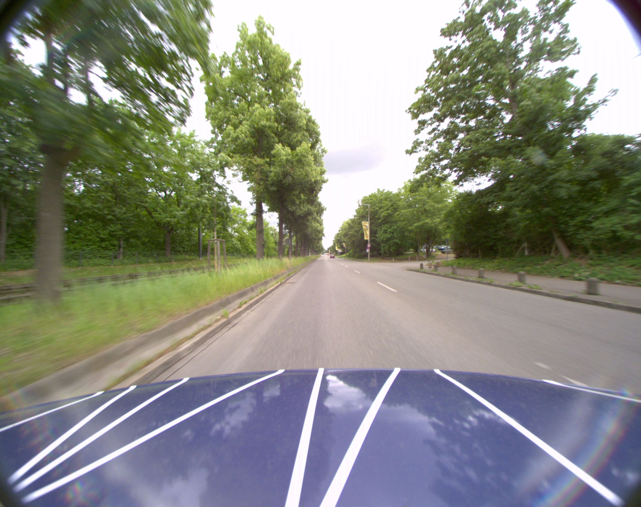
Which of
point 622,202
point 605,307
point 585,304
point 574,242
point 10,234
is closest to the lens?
point 605,307

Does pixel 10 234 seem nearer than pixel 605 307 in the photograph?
No

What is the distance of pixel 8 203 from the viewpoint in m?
13.2

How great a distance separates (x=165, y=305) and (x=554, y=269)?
1783 cm

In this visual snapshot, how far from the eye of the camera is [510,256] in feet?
53.7

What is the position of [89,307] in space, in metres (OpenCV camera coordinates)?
(-4.52, 1.01, 4.39)

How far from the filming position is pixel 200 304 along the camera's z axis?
540 centimetres

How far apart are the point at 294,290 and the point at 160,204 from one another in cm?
2136

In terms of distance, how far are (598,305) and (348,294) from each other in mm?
7480

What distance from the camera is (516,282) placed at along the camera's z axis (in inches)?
446

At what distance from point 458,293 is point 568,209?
852 cm

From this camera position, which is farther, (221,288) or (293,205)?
(293,205)

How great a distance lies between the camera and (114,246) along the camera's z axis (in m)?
20.3

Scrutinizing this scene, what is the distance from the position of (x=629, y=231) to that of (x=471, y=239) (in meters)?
8.68

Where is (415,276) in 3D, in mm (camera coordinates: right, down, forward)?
(6899, 1494, 16626)

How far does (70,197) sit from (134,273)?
6883 millimetres

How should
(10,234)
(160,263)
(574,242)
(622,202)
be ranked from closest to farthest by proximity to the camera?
(622,202), (574,242), (10,234), (160,263)

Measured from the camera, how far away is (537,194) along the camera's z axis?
37.7ft

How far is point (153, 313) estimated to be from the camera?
473cm

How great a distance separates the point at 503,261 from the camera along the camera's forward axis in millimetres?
16617

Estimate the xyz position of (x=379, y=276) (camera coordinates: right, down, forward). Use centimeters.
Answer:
(427, 148, 1650)

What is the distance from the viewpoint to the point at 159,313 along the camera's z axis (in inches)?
178

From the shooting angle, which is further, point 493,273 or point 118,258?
point 118,258
